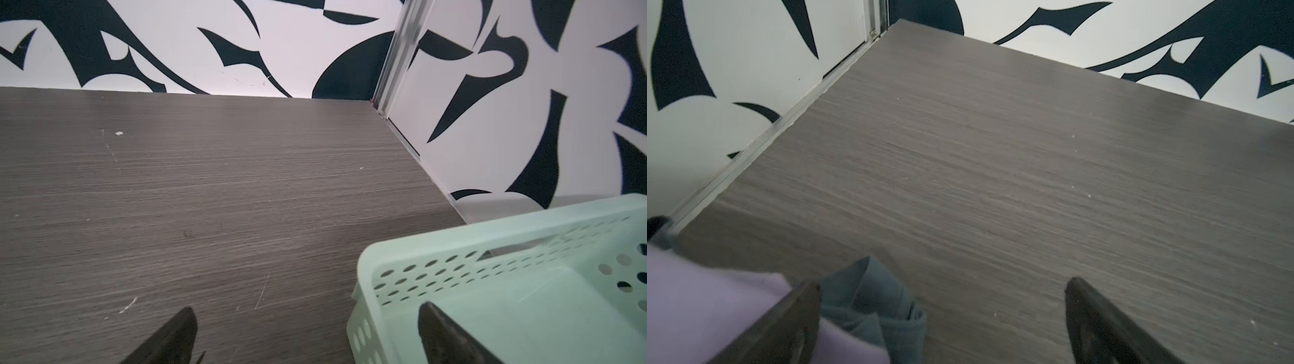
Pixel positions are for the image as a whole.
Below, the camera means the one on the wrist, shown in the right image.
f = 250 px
To aim the arm at the grey-blue t-shirt at (878, 302), jog it 3.3 centimeters left and 4.7 centimeters down.
The grey-blue t-shirt at (878, 302) lies ahead of the gripper tips, along the gripper axis, by 3.1 centimeters.
